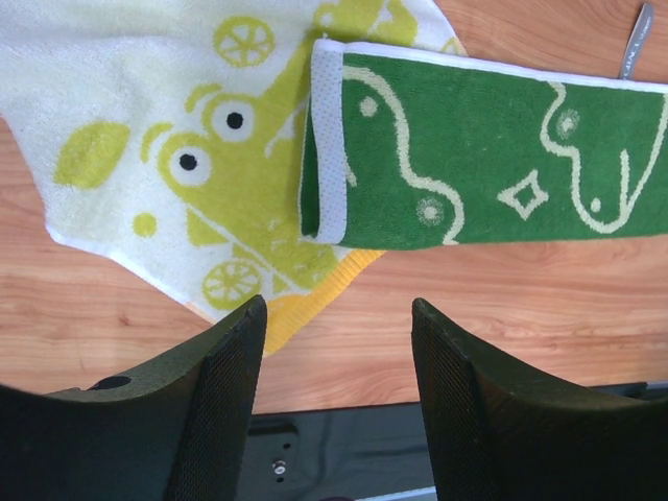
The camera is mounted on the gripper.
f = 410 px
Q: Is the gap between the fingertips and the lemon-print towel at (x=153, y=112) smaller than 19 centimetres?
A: Yep.
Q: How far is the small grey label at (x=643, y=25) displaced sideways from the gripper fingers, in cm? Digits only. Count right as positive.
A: 21.1
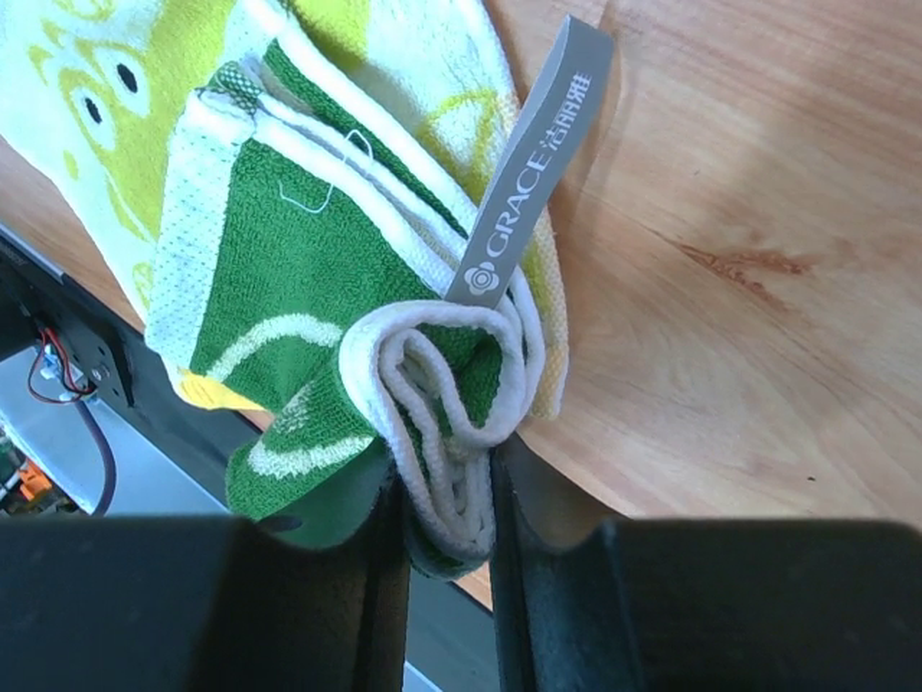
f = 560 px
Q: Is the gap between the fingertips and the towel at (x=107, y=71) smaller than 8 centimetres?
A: Nope.
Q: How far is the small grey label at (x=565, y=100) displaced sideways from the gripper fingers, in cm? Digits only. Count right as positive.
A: 2.2
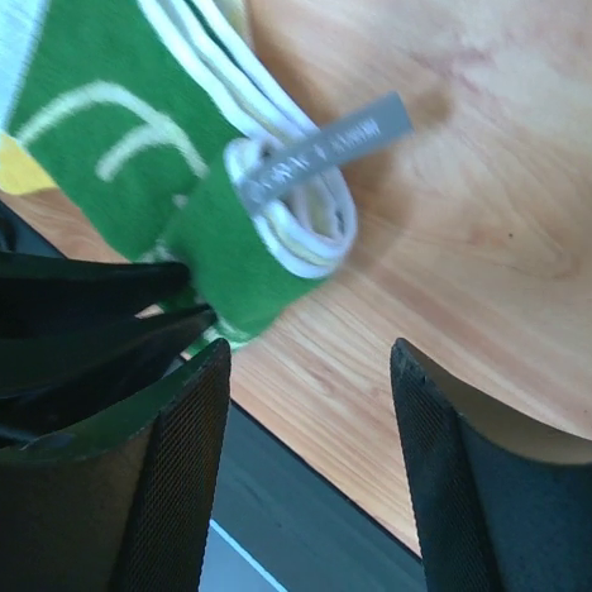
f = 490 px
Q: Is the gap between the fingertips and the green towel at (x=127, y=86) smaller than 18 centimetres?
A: Yep.
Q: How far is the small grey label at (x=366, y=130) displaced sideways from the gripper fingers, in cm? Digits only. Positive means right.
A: 1.6
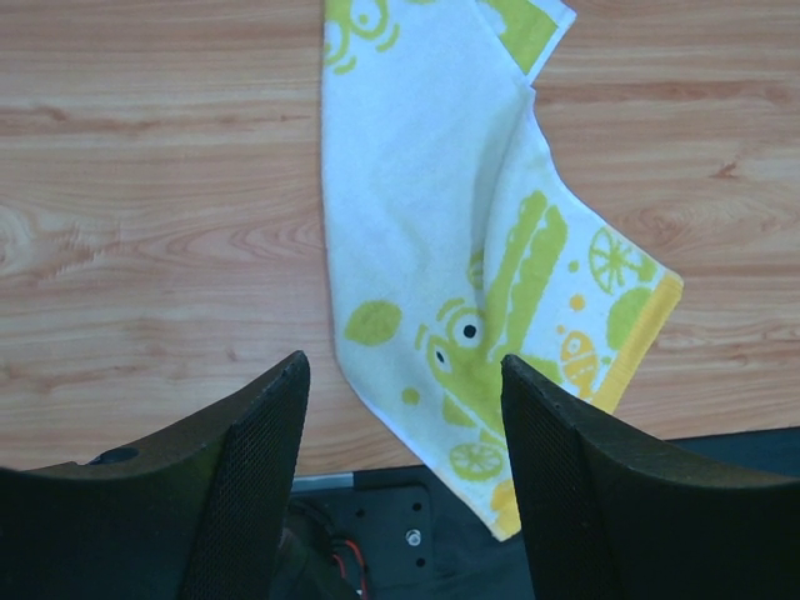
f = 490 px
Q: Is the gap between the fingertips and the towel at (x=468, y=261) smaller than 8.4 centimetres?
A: Nope.
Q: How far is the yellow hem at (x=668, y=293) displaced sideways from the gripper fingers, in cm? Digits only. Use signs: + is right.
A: 19.4
